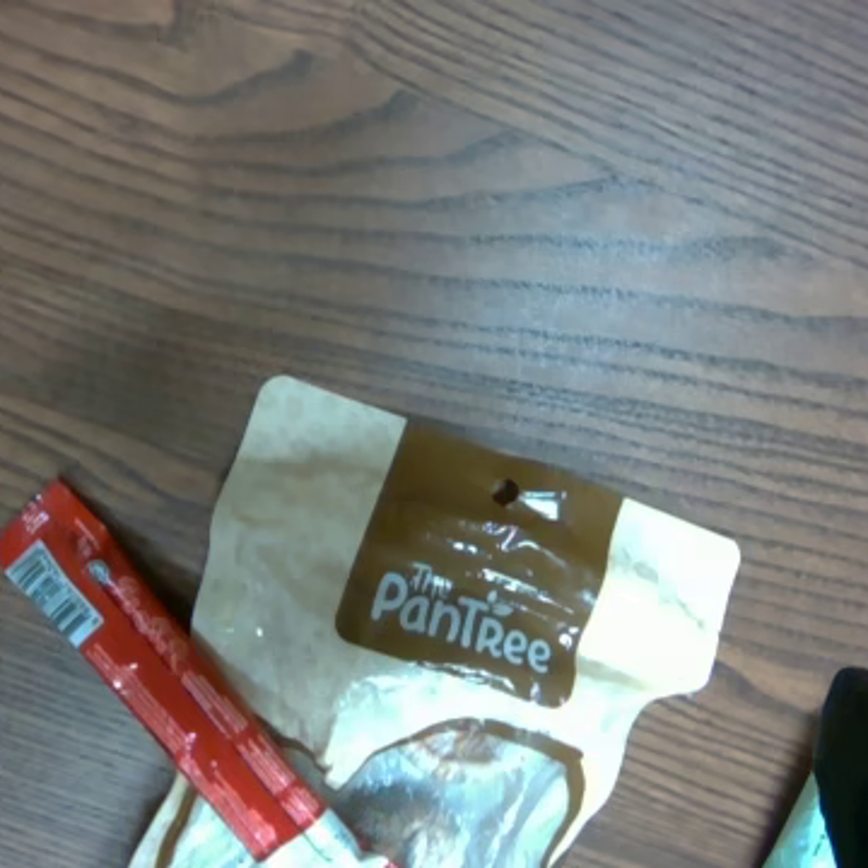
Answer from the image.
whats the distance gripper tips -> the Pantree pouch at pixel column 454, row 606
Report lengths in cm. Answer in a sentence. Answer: From the fingertips, the distance to the Pantree pouch at pixel column 454, row 606 comes to 12.7 centimeters.
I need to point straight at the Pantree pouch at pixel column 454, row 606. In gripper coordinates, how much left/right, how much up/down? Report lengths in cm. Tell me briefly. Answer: Move 1.8 centimeters to the right and 6.7 centimeters down.
